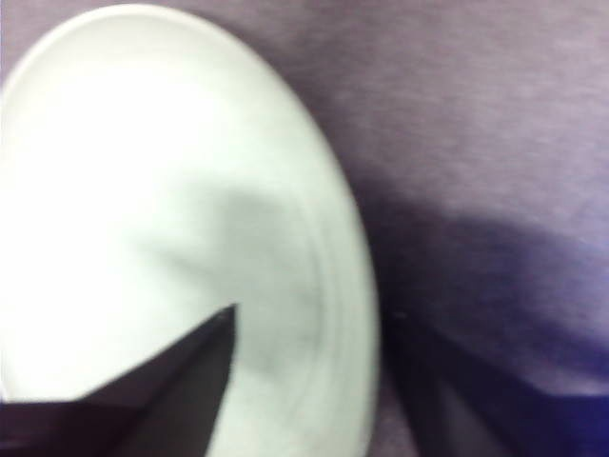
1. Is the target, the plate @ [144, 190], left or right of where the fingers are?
left
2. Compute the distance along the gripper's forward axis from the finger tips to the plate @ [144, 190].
2.1 in
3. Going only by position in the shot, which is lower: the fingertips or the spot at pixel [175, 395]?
the spot at pixel [175, 395]
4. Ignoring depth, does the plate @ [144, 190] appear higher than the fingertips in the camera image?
yes
